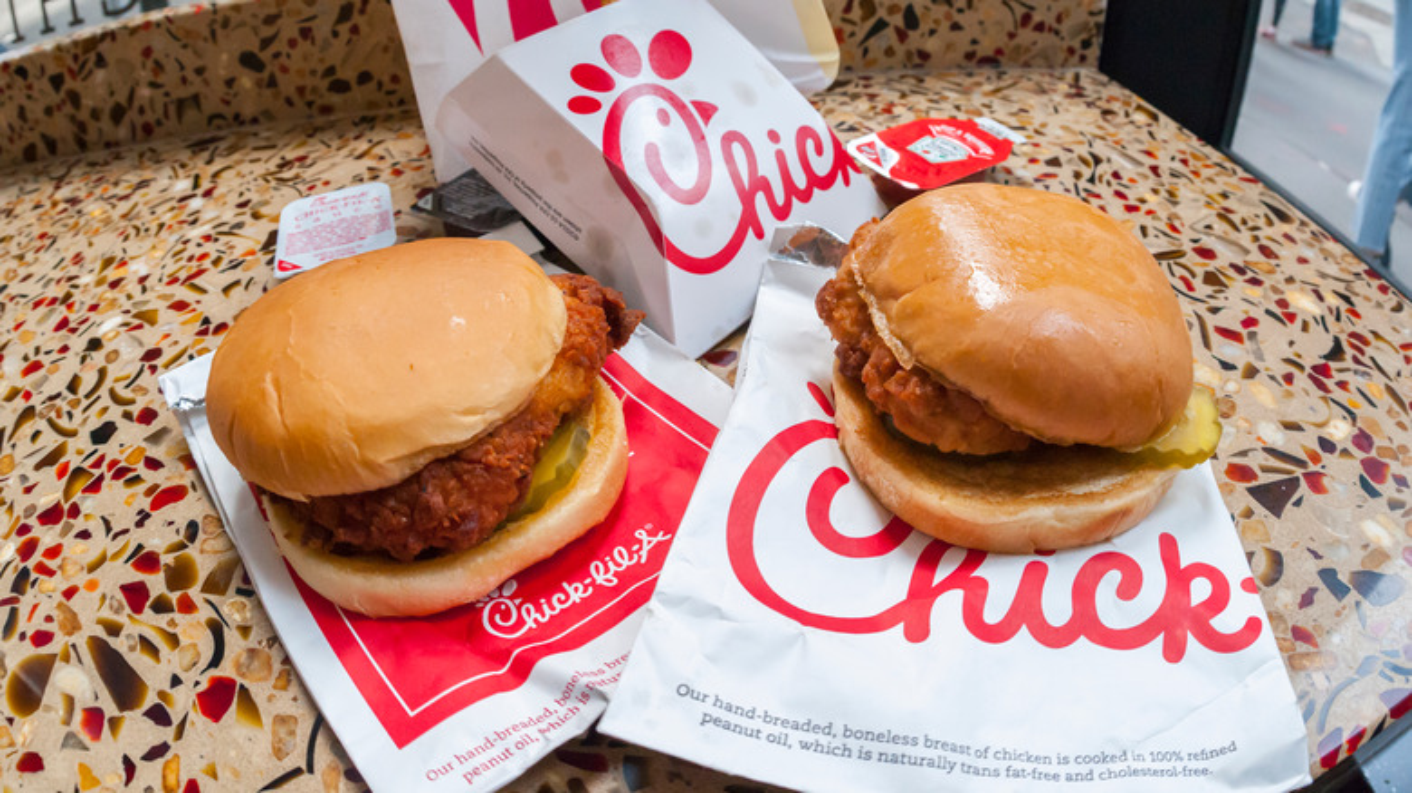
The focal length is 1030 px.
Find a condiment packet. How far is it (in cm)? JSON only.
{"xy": [933, 151], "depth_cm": 43.3}
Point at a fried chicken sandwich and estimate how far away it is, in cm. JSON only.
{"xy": [424, 420], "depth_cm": 26.2}
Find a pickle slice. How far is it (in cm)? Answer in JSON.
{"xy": [554, 466], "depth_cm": 29.2}
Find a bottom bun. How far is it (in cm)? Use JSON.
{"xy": [482, 558], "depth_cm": 28.0}
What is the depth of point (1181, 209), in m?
0.430
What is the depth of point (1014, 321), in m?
0.272
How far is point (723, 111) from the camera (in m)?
0.371
